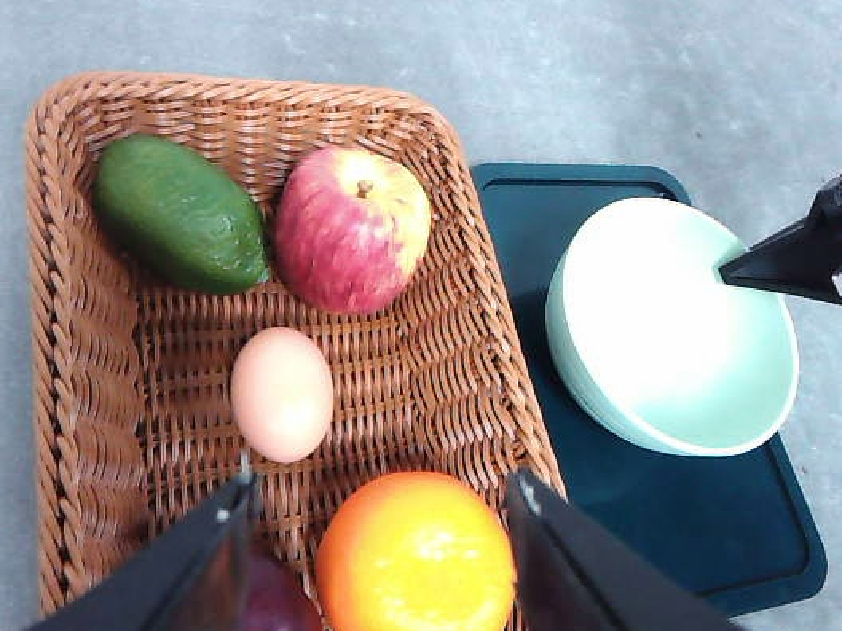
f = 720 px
estimated width of the avocado at pixel x=169, y=207	5 cm
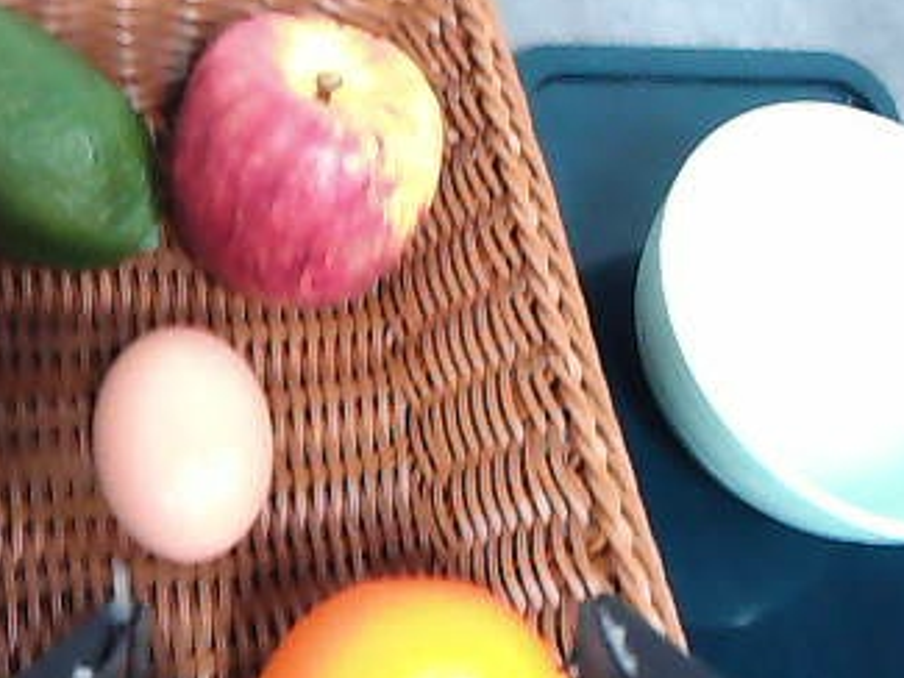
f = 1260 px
estimated width of the apple at pixel x=312, y=126	7 cm
